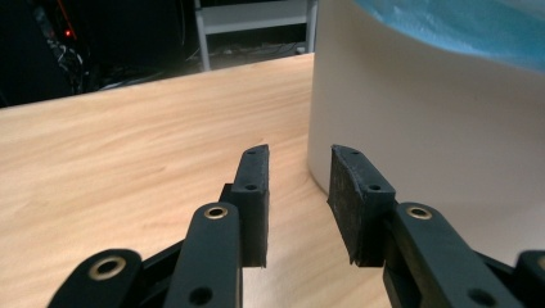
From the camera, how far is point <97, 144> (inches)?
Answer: Around 10.8 inches
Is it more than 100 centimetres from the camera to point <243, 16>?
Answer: Yes
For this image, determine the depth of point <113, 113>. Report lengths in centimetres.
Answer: Around 31.4 centimetres
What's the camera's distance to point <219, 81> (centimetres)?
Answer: Around 37.5 centimetres
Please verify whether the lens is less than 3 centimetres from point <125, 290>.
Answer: No
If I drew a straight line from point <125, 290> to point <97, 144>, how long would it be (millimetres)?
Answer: Around 271 millimetres
